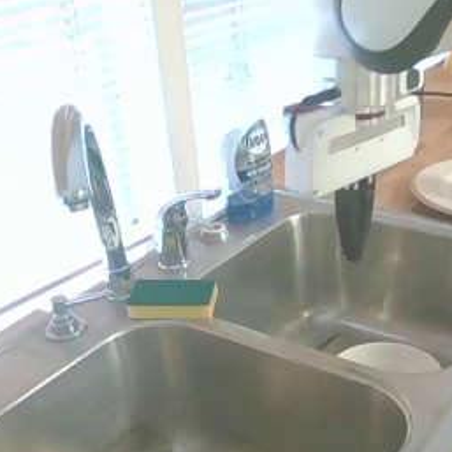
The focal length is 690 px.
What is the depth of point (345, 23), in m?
0.559
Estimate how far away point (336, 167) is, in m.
0.697
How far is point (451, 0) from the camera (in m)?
0.519
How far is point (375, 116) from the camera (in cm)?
70.2
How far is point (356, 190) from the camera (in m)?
0.747
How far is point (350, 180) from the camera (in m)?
0.726
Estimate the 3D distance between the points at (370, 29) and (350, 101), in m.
0.135
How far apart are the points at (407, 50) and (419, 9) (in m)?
0.032
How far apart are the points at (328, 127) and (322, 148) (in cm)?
2.0
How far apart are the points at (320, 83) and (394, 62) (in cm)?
14.1
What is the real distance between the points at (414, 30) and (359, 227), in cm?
26.6
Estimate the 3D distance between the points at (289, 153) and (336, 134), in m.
0.052
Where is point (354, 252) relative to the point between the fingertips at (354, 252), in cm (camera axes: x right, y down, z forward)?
-0.1, 0.1, -1.2
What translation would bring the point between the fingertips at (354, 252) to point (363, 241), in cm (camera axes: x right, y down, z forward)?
0.9, -1.0, -1.3
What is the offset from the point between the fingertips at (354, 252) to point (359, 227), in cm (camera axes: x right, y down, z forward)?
0.4, -2.4, -2.7
